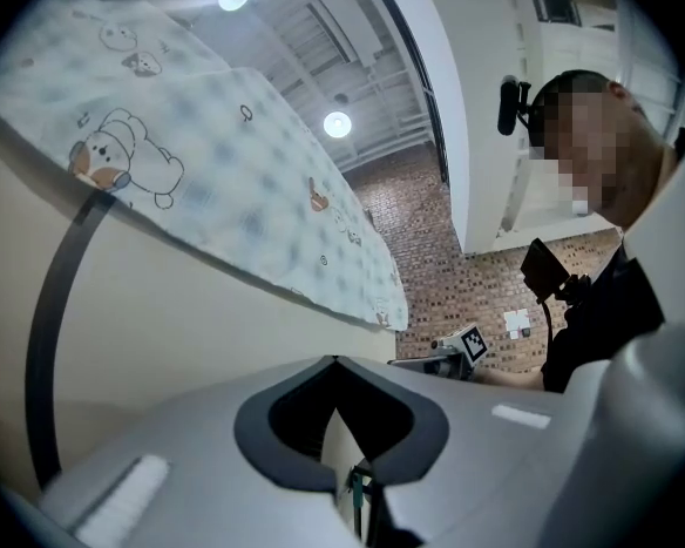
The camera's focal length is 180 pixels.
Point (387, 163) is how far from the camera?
346.8 cm
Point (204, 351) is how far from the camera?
13.7 cm
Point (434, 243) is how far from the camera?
237.8 cm
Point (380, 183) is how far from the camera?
330.3 cm
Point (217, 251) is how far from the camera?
15.1 cm
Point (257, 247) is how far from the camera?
19.5 cm
